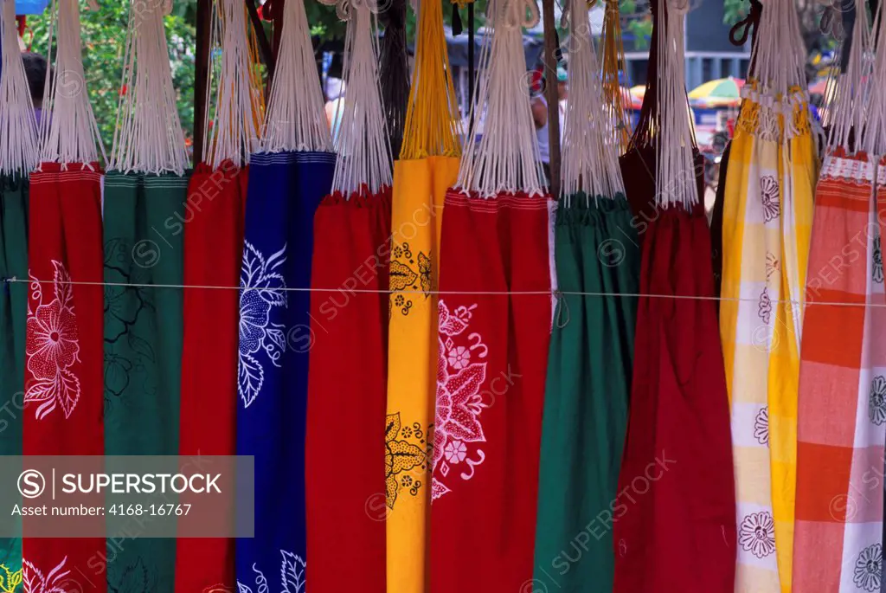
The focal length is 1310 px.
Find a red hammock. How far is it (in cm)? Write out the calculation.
Position in the image: (347, 395)
Edge pixels: (343, 589), (355, 196)
Span in pixels = √((355 − 343)² + (589 − 196)²) = 393 px
True span ≈ 115.0 cm
Depth = focal length × true span ÷ span in pixels = 1310 × 115.0 ÷ 393 = 383.3 cm
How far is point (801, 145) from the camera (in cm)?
359.5
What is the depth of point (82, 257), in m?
4.00
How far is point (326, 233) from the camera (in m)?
3.82
